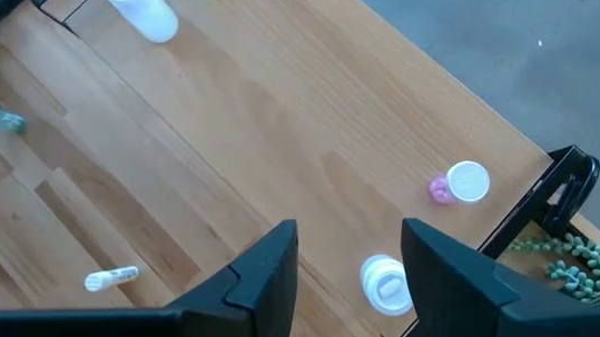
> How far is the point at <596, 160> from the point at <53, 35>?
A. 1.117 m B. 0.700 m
B.
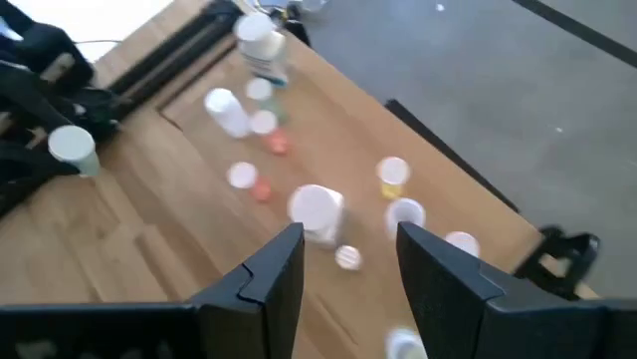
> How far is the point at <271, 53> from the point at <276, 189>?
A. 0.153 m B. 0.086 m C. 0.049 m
A.
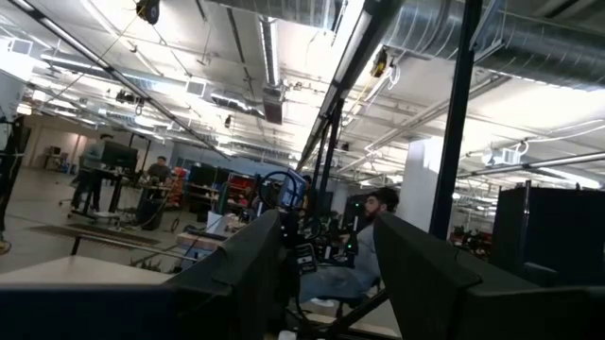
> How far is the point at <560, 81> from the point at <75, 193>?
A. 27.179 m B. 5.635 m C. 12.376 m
B.
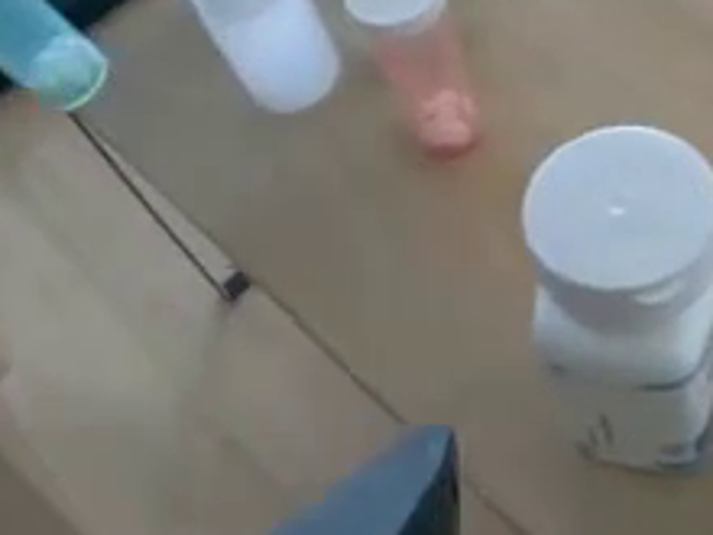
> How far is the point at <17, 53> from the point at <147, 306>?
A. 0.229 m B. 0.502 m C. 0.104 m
A.
